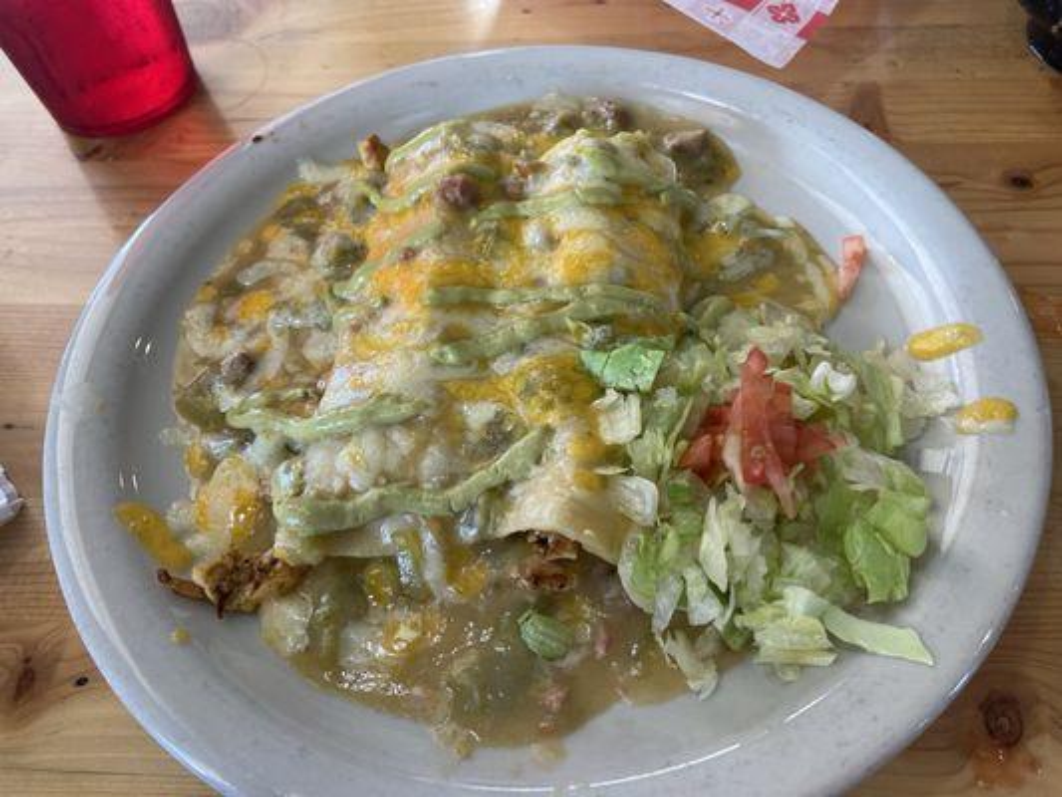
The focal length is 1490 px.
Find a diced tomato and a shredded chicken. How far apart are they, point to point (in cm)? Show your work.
Diced tomato: pixel (758, 435), depth ~ 41.0 cm
Shredded chicken: pixel (248, 580), depth ~ 42.4 cm
Difference in the image plane ~ 14.9 cm
Depth difference = 42.4 - 41.0 = 1.4 cm
Total distance = sqrt(difference in the image plane**2 + depth difference**2) = sqrt(14.9**2 + 1.4**2) = 15.0 cm
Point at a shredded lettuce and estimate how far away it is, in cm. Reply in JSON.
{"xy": [746, 527], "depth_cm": 41.0}
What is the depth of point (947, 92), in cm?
55.9
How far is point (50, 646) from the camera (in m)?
0.44
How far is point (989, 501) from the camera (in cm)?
40.8
